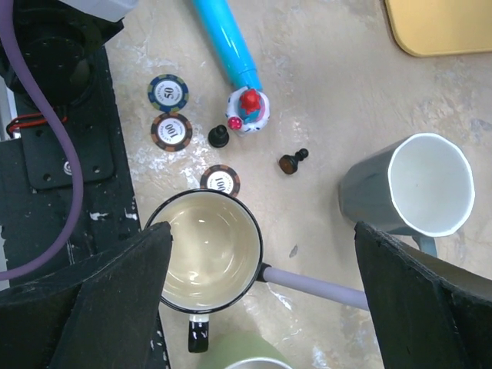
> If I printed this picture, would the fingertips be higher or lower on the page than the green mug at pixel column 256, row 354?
higher
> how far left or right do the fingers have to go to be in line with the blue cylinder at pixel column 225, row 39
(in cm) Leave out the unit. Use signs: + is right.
-3.7
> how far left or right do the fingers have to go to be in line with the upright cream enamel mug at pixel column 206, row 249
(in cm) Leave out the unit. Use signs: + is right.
-5.4
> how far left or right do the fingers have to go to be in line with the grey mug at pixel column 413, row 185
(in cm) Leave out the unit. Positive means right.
14.3
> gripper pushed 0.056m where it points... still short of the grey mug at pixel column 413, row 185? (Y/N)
Y
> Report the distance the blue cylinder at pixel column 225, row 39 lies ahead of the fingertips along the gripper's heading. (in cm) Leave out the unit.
24.9
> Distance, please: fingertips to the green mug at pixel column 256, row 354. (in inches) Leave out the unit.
4.9
